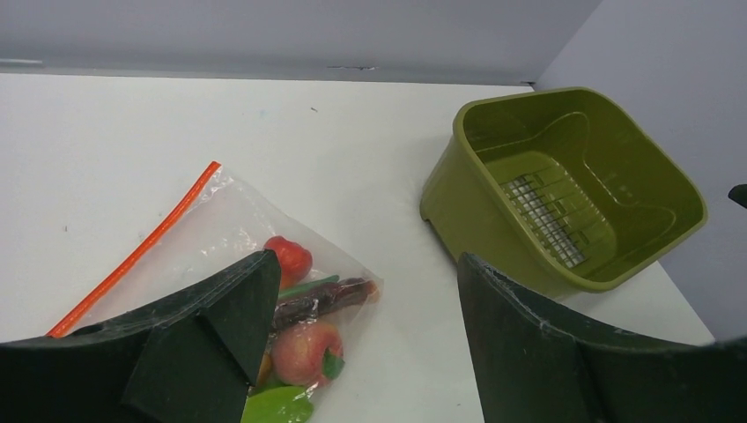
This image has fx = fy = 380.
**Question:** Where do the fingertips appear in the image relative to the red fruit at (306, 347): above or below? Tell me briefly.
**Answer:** In the image, the fingertips are above the red fruit at (306, 347).

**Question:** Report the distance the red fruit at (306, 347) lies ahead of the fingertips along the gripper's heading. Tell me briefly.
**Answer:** 4.9cm along the approach axis.

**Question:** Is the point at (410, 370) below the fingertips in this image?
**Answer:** Yes.

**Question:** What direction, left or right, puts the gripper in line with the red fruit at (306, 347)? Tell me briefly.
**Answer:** The red fruit at (306, 347)? left.

